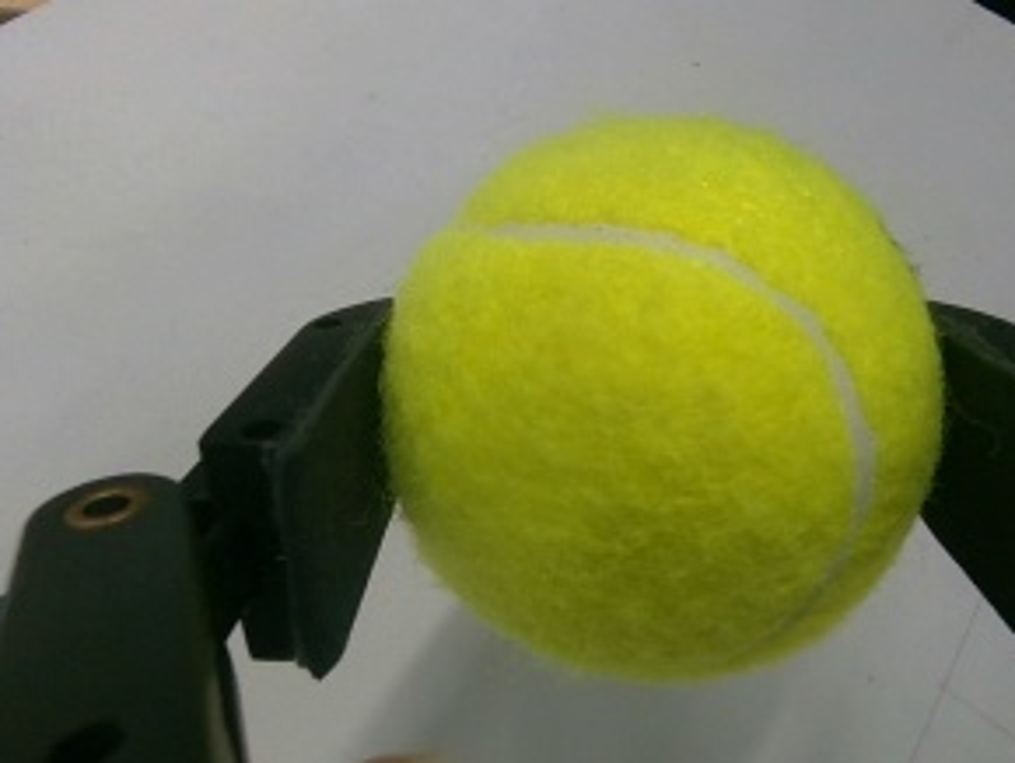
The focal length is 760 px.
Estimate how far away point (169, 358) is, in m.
0.175
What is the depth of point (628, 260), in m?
0.079
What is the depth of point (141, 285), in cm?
18.3
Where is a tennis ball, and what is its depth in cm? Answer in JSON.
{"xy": [666, 369], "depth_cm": 7.8}
